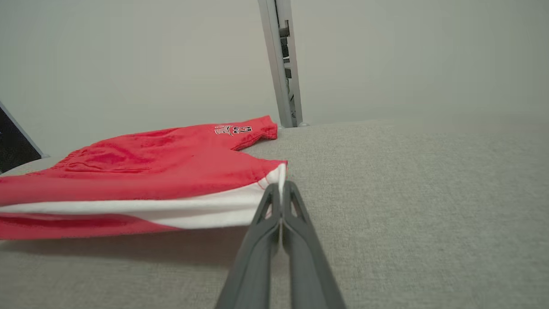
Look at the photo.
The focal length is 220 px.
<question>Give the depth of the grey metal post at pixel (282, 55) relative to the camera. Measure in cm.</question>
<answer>Its depth is about 59.3 centimetres.</answer>
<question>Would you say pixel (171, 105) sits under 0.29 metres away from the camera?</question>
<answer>No.</answer>
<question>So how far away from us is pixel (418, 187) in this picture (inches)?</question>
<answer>It's 7.9 inches away.</answer>
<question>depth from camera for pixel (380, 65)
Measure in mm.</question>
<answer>Somewhere near 554 millimetres.</answer>
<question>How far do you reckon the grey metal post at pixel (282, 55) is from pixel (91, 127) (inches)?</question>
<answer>Looks like 27.3 inches.</answer>
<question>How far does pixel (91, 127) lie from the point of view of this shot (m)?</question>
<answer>0.772 metres from the camera.</answer>
